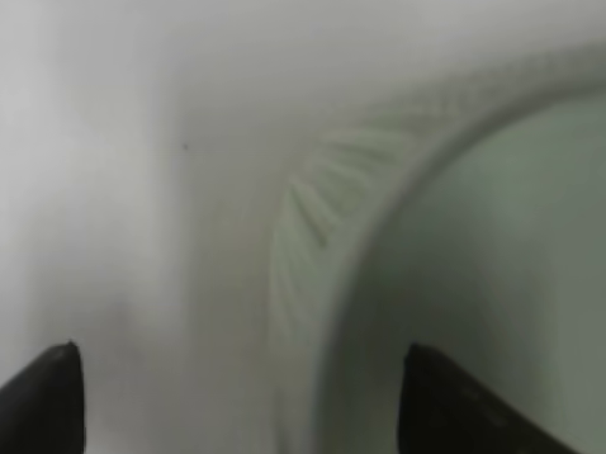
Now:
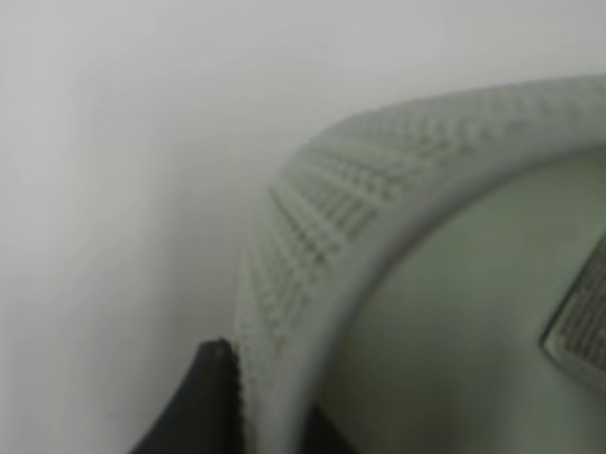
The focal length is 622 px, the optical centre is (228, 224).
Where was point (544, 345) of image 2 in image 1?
out of view
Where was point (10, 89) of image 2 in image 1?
out of view
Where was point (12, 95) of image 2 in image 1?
out of view
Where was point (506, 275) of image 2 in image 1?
out of view
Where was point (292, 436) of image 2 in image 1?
on the gripper
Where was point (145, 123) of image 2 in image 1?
out of view
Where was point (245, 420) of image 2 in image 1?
on the gripper
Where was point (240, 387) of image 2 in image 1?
on the gripper
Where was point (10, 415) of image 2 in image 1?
out of view
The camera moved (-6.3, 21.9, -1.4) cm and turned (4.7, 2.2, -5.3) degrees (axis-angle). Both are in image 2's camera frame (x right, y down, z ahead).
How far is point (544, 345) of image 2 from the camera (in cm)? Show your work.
In image 1: out of view, so can't triangulate
Depth ≈ 18.3 cm
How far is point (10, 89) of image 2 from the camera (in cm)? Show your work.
In image 1: out of view, so can't triangulate
Depth ≈ 20.0 cm
